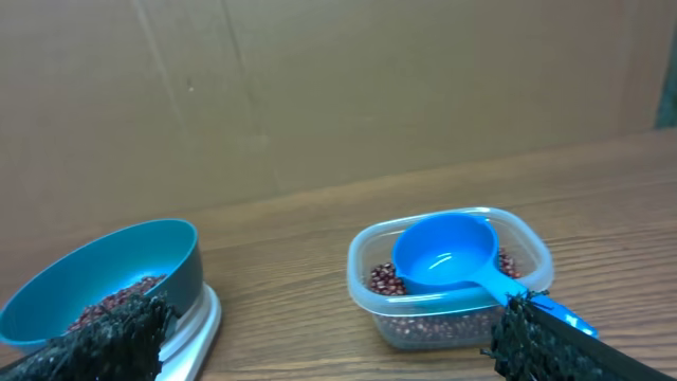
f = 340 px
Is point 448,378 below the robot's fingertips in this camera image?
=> Yes.
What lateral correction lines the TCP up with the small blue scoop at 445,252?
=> From here, 0.104m right.
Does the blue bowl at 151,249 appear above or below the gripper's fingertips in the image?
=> The blue bowl at 151,249 appears above the gripper's fingertips in the image.
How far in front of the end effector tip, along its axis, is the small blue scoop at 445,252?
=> 0.202m along the approach axis.
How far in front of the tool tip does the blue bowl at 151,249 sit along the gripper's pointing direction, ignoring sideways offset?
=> About 0.262m.
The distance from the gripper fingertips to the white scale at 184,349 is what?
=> The gap is 0.286m.
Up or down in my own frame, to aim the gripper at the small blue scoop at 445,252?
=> Move the gripper down.
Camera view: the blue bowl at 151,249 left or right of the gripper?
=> Left for the blue bowl at 151,249.
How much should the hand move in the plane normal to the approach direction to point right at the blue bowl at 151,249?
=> Go 0.218m left and 0.159m down.
